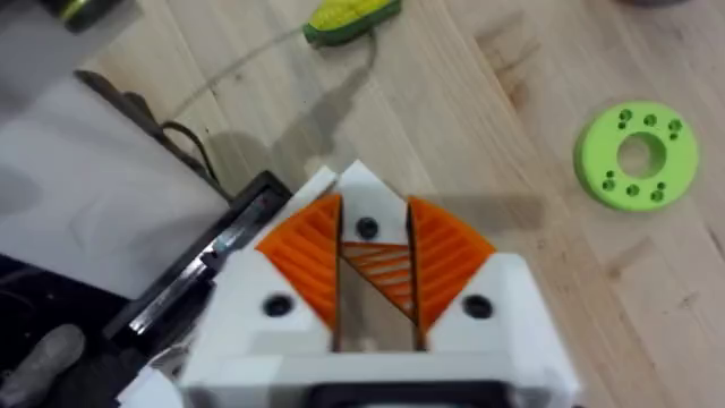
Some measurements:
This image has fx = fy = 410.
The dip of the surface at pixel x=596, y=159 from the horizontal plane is 3°.
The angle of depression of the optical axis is 84°.
